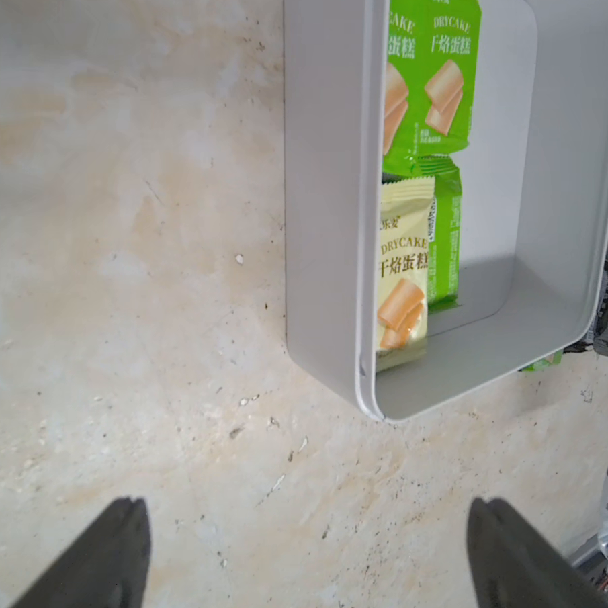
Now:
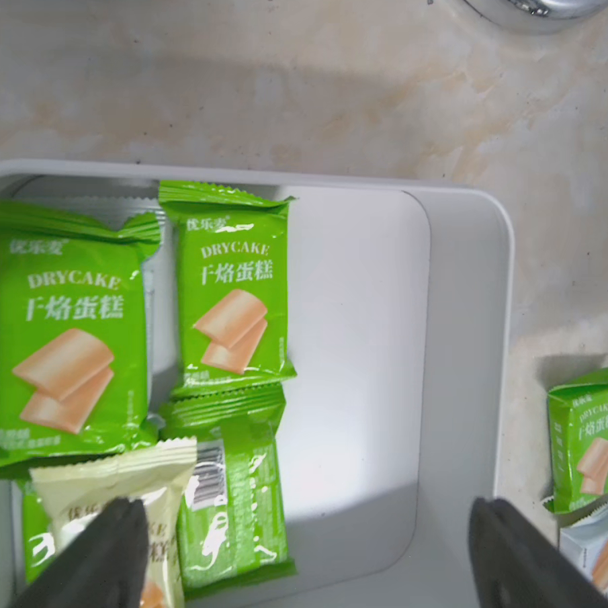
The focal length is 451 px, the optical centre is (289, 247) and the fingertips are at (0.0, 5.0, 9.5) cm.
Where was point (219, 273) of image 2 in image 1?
[441, 44]
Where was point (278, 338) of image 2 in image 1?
[468, 107]
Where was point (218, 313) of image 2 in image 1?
[438, 79]
